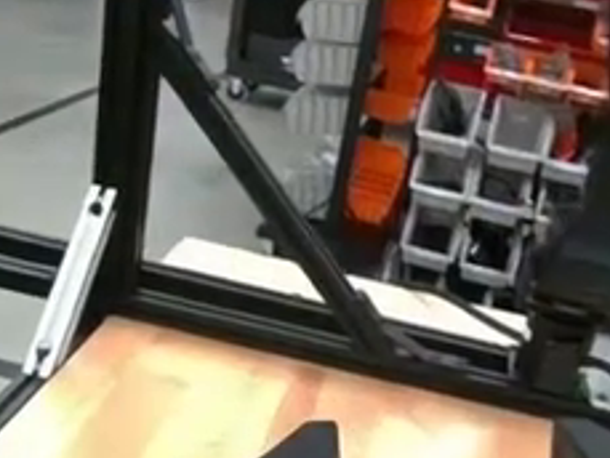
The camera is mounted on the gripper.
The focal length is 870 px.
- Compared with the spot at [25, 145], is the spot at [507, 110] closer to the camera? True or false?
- True.
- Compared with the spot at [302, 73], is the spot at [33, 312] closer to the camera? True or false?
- True.
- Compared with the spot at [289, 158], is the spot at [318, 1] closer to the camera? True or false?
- True.
